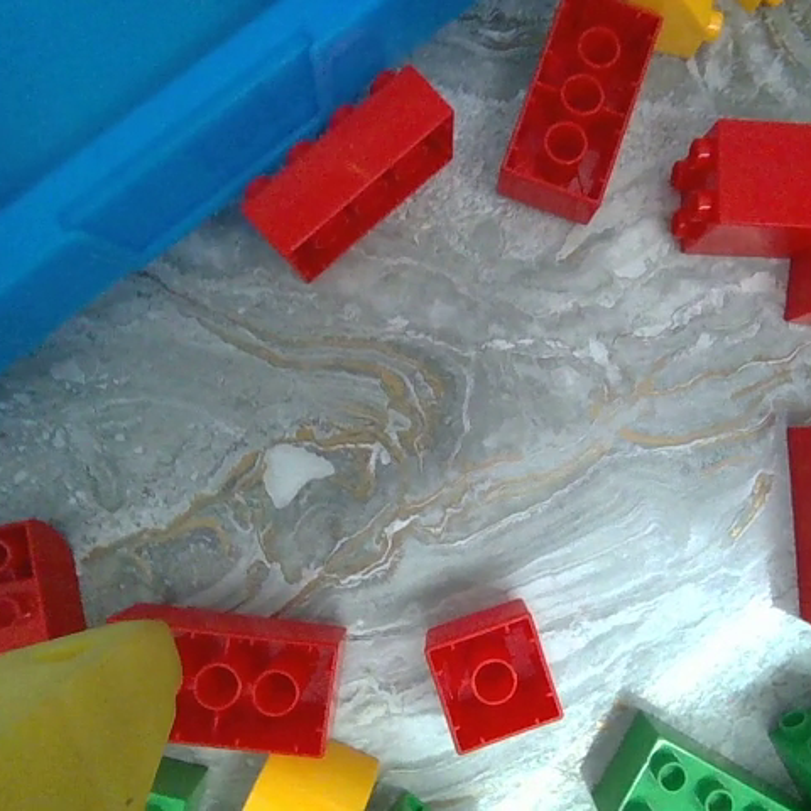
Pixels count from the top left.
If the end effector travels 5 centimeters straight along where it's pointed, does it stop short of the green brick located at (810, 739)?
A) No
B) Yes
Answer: B
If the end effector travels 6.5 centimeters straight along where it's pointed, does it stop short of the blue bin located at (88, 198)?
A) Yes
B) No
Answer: A
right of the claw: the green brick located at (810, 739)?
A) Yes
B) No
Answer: A
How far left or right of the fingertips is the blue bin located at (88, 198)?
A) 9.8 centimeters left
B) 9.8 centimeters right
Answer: A
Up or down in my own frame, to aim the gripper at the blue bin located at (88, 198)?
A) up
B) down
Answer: A
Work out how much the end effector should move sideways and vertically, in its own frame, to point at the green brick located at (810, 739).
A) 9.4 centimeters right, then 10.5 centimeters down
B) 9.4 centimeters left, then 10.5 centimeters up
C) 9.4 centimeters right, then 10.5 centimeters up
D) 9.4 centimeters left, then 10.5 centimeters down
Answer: A
